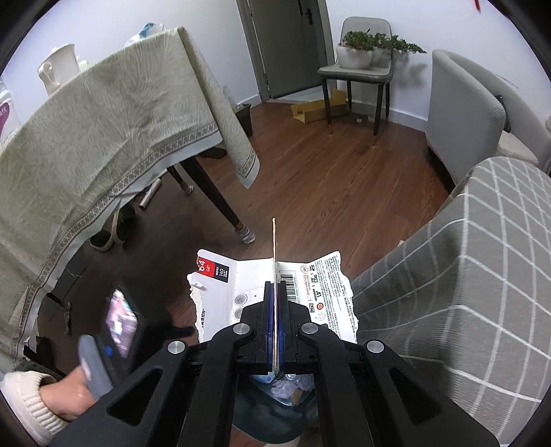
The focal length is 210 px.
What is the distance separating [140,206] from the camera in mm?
1087

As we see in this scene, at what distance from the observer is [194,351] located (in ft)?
0.227

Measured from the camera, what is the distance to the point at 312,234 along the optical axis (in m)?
0.768

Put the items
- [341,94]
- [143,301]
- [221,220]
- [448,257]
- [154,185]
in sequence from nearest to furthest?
[448,257] → [143,301] → [221,220] → [154,185] → [341,94]

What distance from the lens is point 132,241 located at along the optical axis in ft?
3.102

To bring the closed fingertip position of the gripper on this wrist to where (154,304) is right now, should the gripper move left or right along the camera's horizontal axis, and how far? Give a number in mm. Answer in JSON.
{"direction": "left", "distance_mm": 98}

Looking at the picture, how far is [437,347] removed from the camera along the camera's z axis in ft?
0.251

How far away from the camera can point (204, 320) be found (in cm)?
11.4

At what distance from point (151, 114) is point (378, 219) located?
2.614 ft

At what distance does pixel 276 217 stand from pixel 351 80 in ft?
2.856

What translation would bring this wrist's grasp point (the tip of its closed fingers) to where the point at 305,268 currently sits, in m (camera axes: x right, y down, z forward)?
(0.020, -0.011, 0.015)

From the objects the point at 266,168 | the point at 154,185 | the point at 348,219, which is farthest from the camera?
the point at 154,185

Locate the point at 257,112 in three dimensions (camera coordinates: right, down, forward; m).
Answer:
(-0.167, -1.121, 1.757)

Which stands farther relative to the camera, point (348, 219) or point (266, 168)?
point (266, 168)

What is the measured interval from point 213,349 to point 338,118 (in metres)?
1.680

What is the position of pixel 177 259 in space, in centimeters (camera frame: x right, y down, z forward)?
(-40.7, 11.3, 81.1)

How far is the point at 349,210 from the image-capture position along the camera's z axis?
0.806m

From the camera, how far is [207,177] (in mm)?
576

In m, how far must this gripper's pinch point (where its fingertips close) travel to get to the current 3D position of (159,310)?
0.095

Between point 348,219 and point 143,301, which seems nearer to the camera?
point 143,301

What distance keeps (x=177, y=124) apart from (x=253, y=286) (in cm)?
36.4

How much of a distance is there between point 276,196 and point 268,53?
181.4 cm

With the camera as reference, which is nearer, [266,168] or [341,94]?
[266,168]

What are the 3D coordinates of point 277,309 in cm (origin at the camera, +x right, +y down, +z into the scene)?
(0.1, 3.7, 9.6)

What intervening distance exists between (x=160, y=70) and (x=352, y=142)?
1.132 m

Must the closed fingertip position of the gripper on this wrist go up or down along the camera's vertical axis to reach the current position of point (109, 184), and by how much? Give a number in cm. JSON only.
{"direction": "up", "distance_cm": 12.5}

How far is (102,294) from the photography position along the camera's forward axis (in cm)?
75.6
